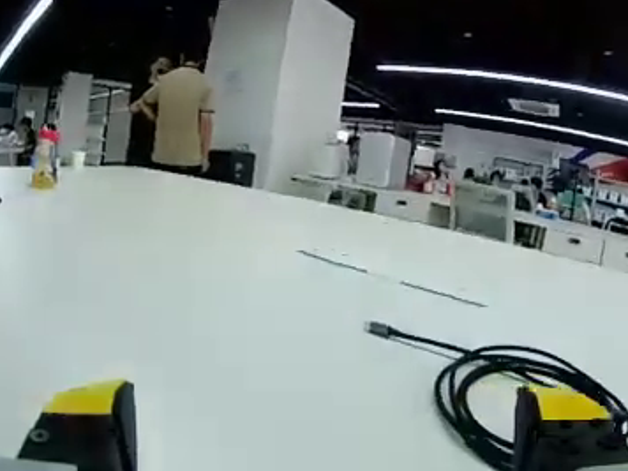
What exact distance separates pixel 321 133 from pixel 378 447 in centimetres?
360.9

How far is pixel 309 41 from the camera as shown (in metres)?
3.175

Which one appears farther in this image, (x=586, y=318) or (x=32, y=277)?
(x=586, y=318)

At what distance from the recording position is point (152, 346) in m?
0.254

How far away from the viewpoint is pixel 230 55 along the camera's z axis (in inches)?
130.21

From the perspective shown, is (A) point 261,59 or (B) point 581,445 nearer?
(B) point 581,445

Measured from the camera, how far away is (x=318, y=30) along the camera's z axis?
3.231 m

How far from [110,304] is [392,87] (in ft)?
18.848

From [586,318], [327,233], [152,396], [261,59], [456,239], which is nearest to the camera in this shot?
[152,396]

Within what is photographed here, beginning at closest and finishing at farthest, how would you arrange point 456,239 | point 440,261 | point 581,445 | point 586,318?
point 581,445
point 586,318
point 440,261
point 456,239

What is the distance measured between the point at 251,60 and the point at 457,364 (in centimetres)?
345.0

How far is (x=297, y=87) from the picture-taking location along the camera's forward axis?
10.462 ft

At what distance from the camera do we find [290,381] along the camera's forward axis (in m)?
0.244

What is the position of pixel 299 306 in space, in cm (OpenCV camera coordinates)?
(-1.5, 7.3, 38.1)

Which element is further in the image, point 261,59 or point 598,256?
point 261,59

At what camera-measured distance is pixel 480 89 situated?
4.735m

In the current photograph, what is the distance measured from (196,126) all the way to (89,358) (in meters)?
2.461

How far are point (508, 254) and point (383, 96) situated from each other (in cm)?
501.0

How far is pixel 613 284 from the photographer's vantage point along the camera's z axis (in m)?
0.645

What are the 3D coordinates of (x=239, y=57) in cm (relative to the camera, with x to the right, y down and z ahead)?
(-72.9, -171.0, 325.3)

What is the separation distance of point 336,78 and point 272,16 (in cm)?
93.9

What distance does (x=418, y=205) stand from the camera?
245.4 cm

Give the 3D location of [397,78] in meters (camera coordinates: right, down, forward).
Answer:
(1.253, -2.362, 5.169)
